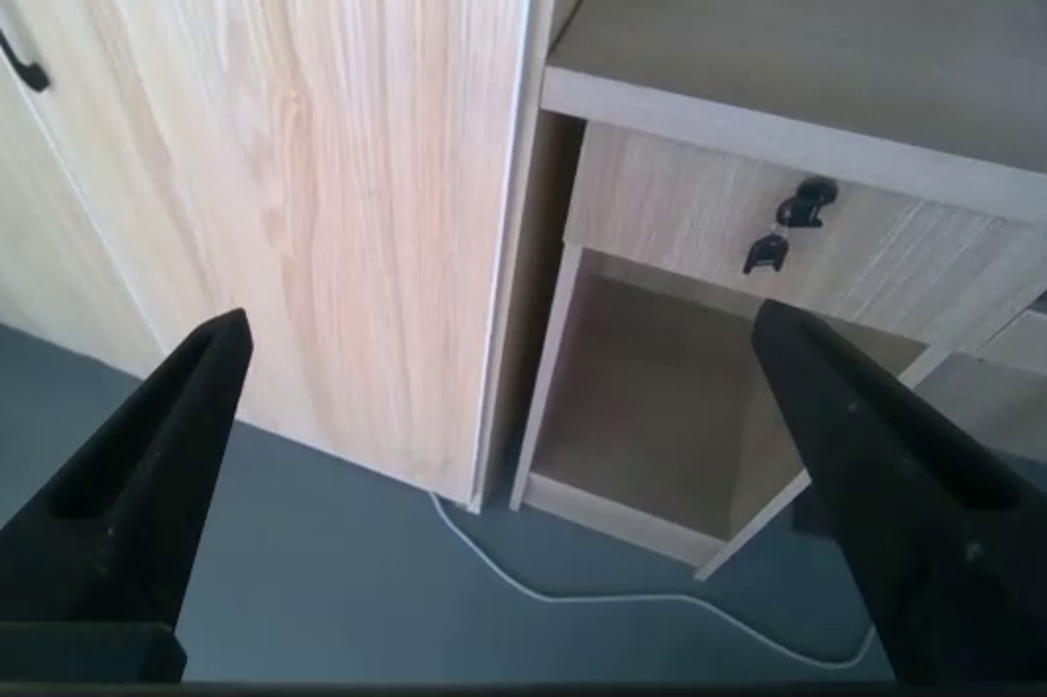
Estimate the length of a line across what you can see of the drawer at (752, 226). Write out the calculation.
True size ≈ 29.4 cm
Edges: (575, 183), (1034, 297)
Size in the image = √((1034 − 575)² + (297 − 183)²) = 473 px
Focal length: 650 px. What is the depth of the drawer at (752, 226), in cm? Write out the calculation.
Depth = focal length × true size / size in the image = 650 × 29.4 / 473 = 40.4 cm
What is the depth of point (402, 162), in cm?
45.3
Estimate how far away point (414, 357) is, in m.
0.63
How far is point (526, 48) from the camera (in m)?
0.36
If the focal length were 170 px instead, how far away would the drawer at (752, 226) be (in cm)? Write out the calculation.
Depth = focal length × true size / size in the image = 170 × 29.4 / 473 = 10.6 cm
